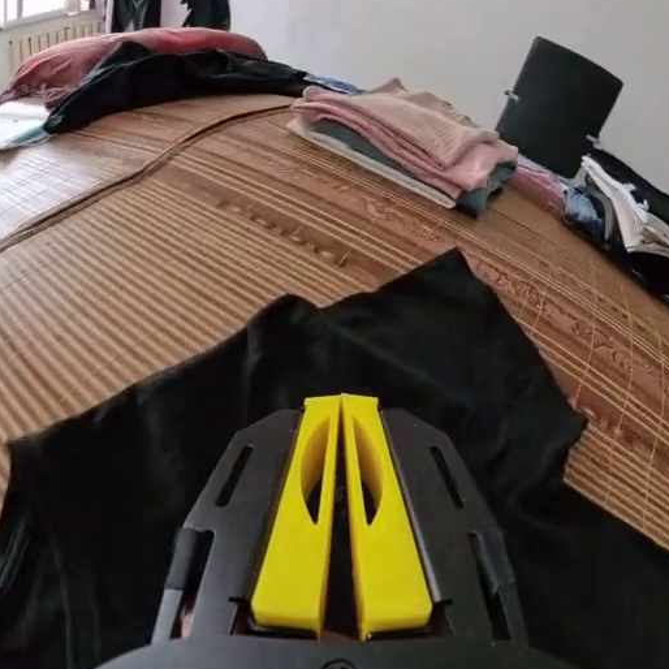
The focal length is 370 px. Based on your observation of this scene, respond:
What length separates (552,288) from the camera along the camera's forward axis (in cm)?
59.7

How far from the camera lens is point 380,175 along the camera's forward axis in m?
0.737

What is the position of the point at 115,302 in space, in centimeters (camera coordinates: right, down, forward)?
(-27.8, -4.9, 42.5)

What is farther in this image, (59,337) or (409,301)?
(409,301)

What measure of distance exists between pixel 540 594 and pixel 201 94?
4.166 ft

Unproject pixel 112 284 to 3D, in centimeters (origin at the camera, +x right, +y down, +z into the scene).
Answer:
(-29.6, -7.6, 44.5)

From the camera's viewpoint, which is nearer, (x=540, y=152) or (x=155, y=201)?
(x=155, y=201)

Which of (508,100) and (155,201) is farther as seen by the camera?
(508,100)

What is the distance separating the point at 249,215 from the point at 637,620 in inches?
32.42

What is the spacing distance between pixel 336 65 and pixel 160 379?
3.787 m

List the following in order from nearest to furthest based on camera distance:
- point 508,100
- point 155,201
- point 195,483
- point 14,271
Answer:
point 195,483
point 14,271
point 155,201
point 508,100

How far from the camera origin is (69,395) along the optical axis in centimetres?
32.7

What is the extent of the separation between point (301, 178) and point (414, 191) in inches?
9.01

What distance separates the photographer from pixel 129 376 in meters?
0.360

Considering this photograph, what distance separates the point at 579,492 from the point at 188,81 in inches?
48.70

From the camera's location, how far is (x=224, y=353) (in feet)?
1.290

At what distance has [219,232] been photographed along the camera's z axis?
0.562 m

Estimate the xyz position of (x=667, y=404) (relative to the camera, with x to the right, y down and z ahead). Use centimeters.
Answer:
(58.6, 9.5, 48.1)

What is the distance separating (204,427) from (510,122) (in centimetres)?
312.7

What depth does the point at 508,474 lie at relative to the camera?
0.377 metres

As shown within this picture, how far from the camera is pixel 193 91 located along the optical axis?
87.5 cm

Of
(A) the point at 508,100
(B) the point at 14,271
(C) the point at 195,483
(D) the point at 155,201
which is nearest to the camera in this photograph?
(C) the point at 195,483

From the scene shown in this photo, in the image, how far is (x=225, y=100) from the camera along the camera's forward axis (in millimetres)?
877
